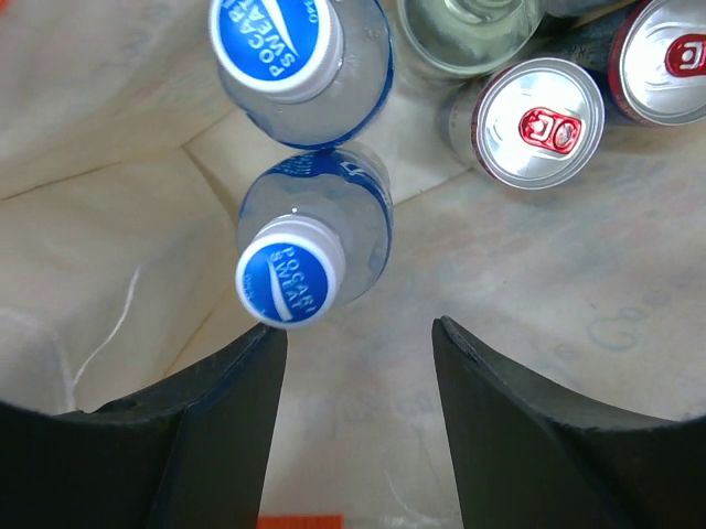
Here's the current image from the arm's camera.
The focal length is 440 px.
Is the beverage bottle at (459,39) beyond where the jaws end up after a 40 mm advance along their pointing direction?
yep
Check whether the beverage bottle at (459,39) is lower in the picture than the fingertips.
nope
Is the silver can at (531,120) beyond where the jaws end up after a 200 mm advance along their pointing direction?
nope
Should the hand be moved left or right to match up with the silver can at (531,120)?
right
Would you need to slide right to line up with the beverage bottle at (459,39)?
yep
